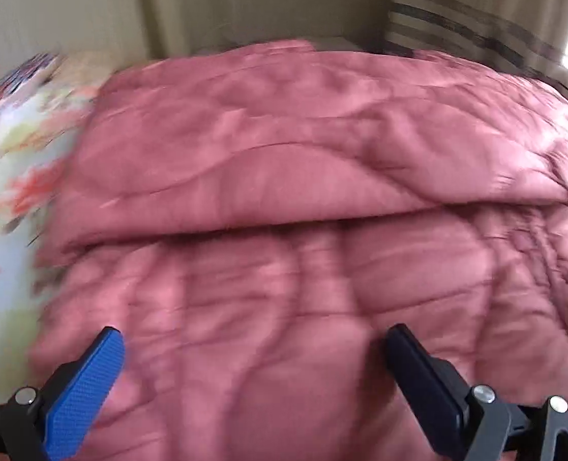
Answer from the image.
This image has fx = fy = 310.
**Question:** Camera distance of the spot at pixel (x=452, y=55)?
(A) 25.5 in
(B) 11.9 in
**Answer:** (A) 25.5 in

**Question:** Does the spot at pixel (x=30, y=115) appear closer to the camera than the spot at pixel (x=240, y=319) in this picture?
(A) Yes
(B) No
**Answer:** (B) No

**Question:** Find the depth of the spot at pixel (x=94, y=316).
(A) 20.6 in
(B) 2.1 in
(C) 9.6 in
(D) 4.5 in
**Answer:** (D) 4.5 in

